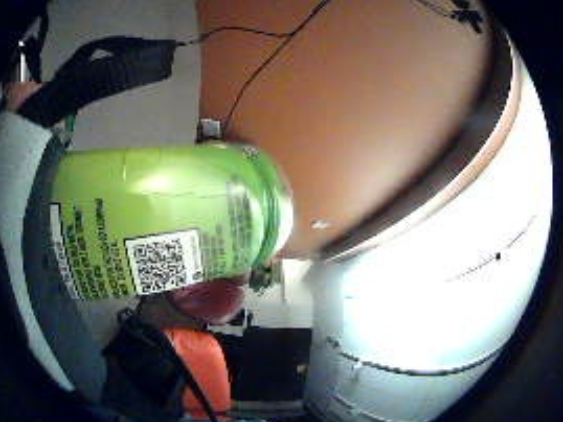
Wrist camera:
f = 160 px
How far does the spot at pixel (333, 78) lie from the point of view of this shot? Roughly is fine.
45cm

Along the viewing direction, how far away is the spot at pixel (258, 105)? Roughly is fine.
56cm

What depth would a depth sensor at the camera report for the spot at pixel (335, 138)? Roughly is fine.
71cm

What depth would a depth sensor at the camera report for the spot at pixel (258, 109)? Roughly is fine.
57cm

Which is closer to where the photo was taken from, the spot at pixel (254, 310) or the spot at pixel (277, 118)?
The spot at pixel (277, 118)

